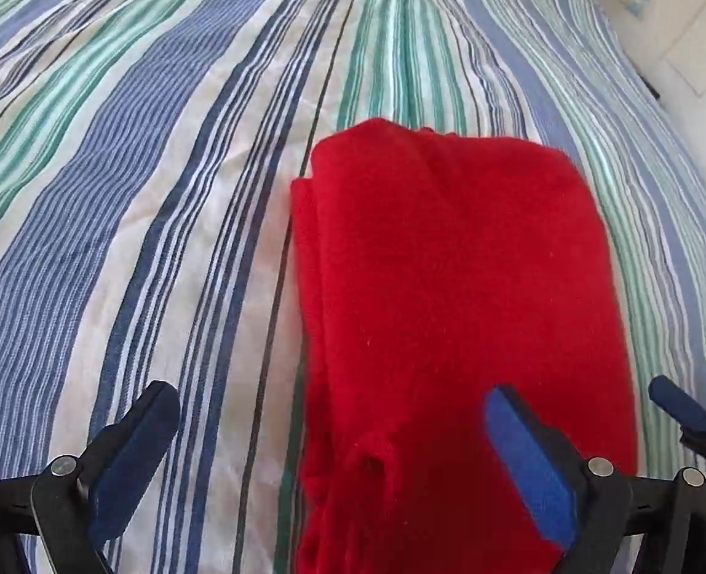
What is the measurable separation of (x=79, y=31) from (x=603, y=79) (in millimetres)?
880

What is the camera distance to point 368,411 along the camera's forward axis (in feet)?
0.398

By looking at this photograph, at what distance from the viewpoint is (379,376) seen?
127 millimetres

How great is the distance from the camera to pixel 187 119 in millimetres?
172

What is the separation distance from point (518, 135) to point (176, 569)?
341mm

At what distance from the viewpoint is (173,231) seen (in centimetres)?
14.4

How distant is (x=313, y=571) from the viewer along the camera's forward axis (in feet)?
0.335

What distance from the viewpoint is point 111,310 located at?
0.401ft

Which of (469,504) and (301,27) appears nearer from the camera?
(469,504)

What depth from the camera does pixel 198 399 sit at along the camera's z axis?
121 mm

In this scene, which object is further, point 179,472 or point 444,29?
point 444,29

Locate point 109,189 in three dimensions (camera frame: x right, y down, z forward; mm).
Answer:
(-110, -44, 142)

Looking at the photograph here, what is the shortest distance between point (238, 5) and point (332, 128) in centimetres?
16.7

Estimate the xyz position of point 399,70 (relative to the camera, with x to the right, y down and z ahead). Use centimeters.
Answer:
(3.8, -16.7, 25.9)

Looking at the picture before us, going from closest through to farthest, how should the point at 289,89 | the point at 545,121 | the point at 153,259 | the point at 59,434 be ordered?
the point at 59,434 → the point at 153,259 → the point at 289,89 → the point at 545,121

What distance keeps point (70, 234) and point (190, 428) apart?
96mm

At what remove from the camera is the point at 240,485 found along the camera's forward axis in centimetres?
11.4

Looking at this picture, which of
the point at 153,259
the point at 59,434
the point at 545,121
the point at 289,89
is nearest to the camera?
the point at 59,434

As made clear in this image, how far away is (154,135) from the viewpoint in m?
0.162

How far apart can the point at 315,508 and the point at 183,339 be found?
76 mm

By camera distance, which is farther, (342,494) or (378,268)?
(378,268)

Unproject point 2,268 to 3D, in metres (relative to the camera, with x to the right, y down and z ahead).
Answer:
(-0.147, -0.007, 0.108)

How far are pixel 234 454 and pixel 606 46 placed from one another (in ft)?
4.286
